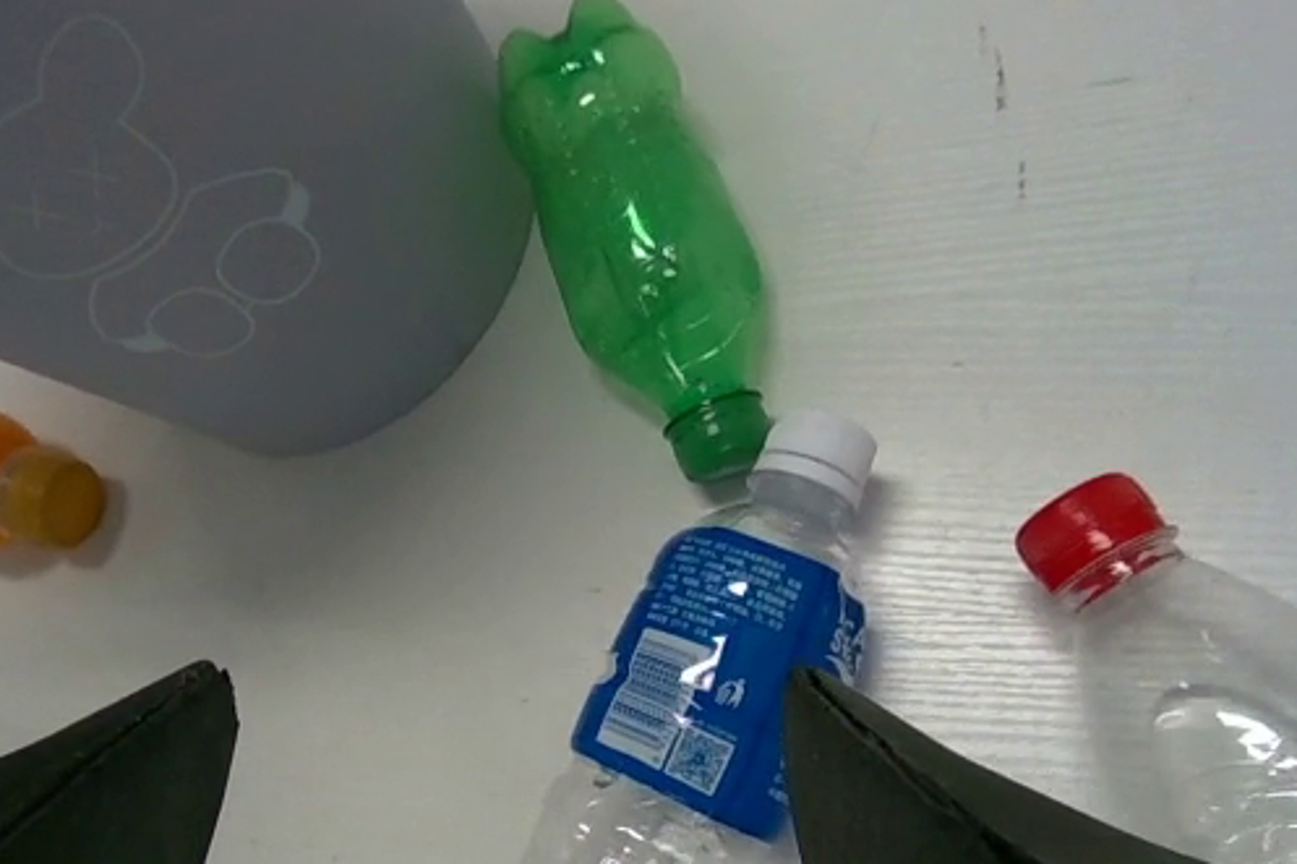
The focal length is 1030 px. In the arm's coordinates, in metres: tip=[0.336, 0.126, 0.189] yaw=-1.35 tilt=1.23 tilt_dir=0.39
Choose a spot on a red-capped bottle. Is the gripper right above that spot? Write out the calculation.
Red-capped bottle: at (1201, 693)
Spot straight below the gripper: (727, 774)
Error right in the picture ~ 0.110 m
Error up in the picture ~ 0.021 m
Picture right, in the arm's axes = (cos(yaw), sin(yaw)) = (cos(-1.35), sin(-1.35)) = (0.219, -0.976)
Picture up, in the arm's axes = (-sin(yaw), cos(yaw)) = (0.976, 0.219)
Move = error right * picture right + error up * picture up = 0.110 * (0.219, -0.976) + 0.021 * (0.976, 0.219) = (0.045, -0.103) m
Target = tip + move = (0.336, 0.126) + (0.045, -0.103) = (0.381, 0.023) m
Length of the move = sqrt(0.045**2 + (-0.103)**2) = 0.112 m
Lined up (within 0.02 m)? 0.112 >= 0.02, so no
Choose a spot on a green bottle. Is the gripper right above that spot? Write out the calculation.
Green bottle: at (640, 236)
Spot straight below the gripper: (727, 774)
Error right in the picture ~ -0.023 m
Error up in the picture ~ 0.168 m
Picture right, in the arm's axes = (cos(yaw), sin(yaw)) = (cos(-1.35), sin(-1.35)) = (0.219, -0.976)
Picture up, in the arm's axes = (-sin(yaw), cos(yaw)) = (0.976, 0.219)
Move = error right * picture right + error up * picture up = -0.023 * (0.219, -0.976) + 0.168 * (0.976, 0.219) = (0.159, 0.059) m
Target = tip + move = (0.336, 0.126) + (0.159, 0.059) = (0.495, 0.185) m
Length of the move = sqrt(0.159**2 + 0.059**2) = 0.170 m
Lined up (within 0.02 m)? 0.170 >= 0.02, so no
